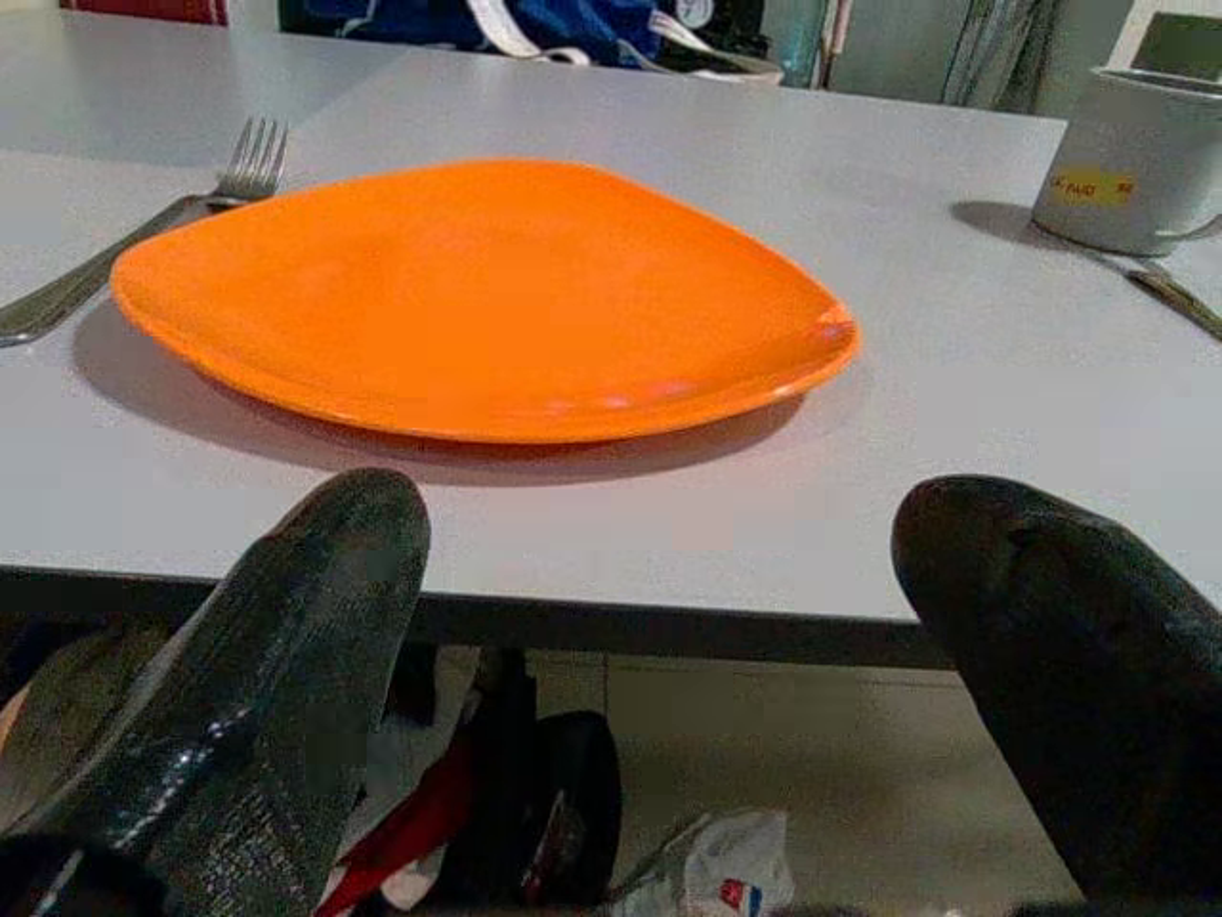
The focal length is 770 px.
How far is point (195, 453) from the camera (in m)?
0.191
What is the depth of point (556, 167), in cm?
36.8
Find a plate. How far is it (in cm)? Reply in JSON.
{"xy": [487, 287], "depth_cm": 28.5}
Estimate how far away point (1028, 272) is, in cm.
37.2
